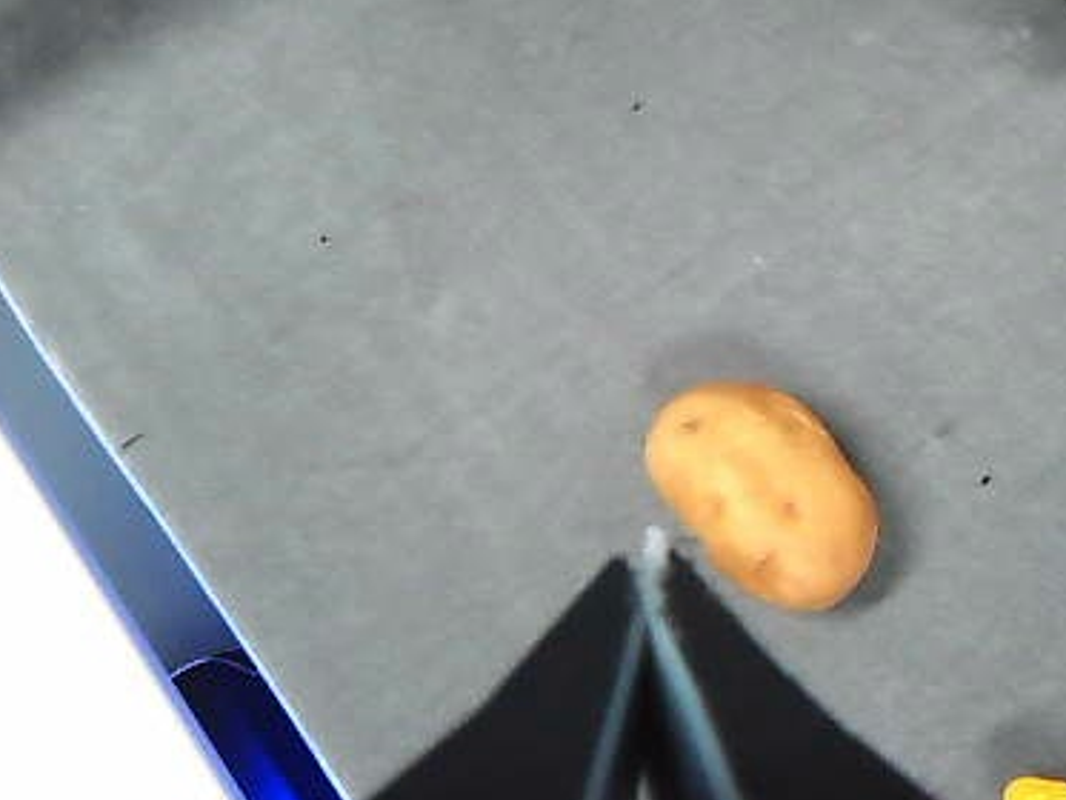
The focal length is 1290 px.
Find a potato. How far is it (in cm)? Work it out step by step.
Pixel: (747, 464)
Edge pixels: (689, 389), (845, 594)
Apparent size = sqrt((845 - 689)^2 + (594 - 389)^2) = 258 px
Actual size ≈ 8.9 cm
Distance from the camera = focal length * actual size / apparent size = 1290 * 8.9 / 258 = 44.5 cm
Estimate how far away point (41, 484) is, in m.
0.493
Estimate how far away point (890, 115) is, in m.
0.553
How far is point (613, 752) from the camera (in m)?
0.100
